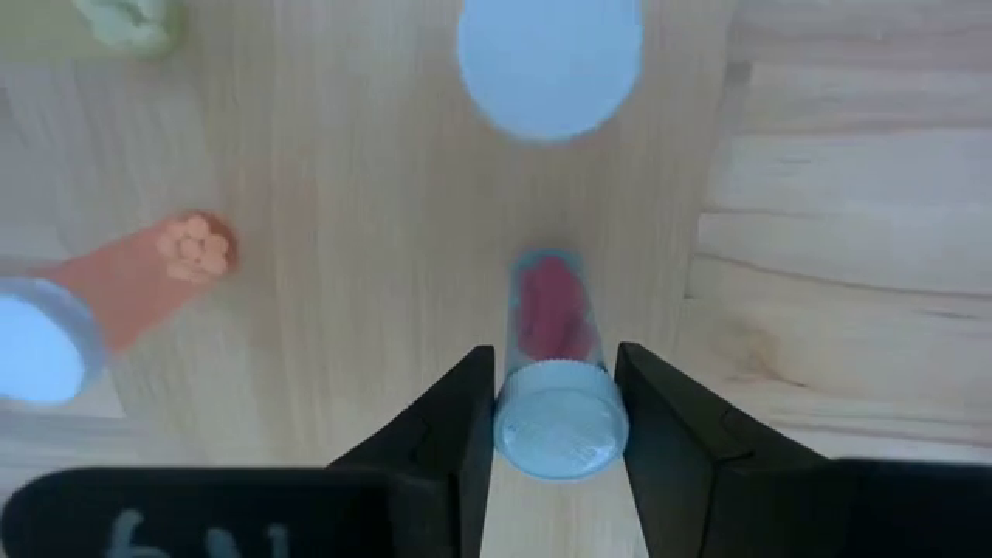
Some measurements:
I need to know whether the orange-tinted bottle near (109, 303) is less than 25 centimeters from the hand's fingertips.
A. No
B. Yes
B.

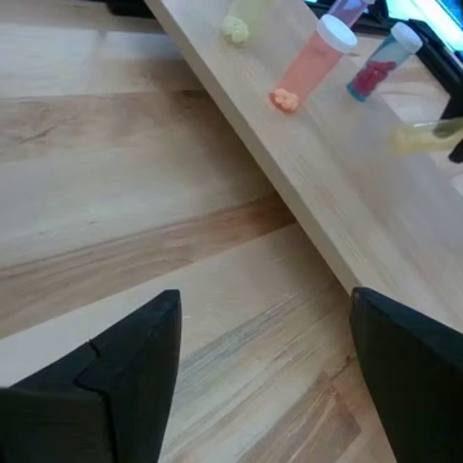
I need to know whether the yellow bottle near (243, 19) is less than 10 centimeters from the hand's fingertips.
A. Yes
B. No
B.

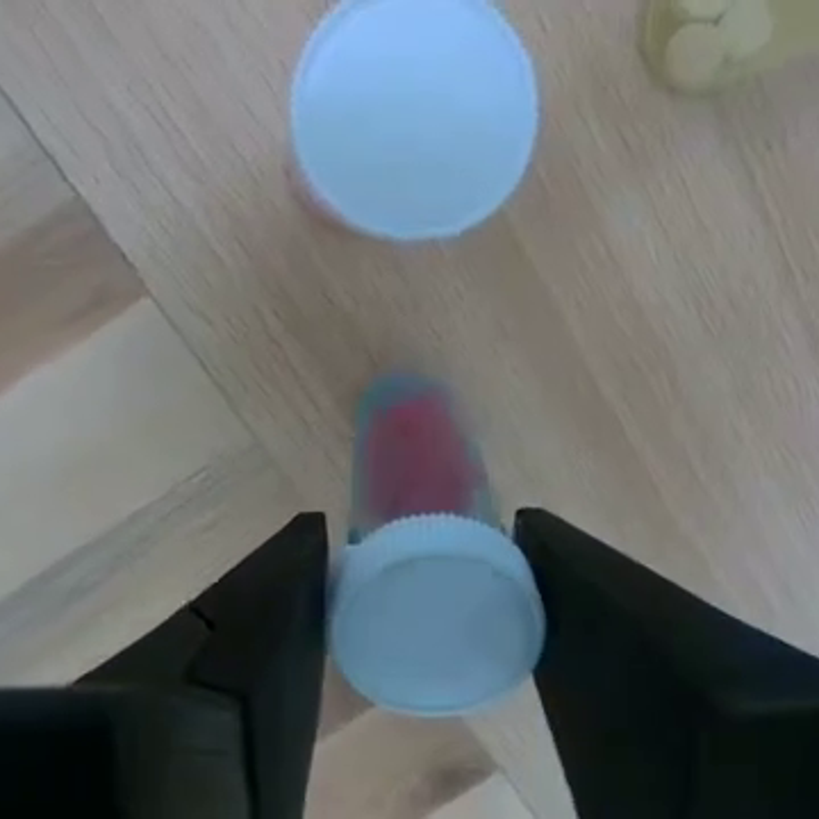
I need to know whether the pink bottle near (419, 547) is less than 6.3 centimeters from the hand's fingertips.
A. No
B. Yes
B.

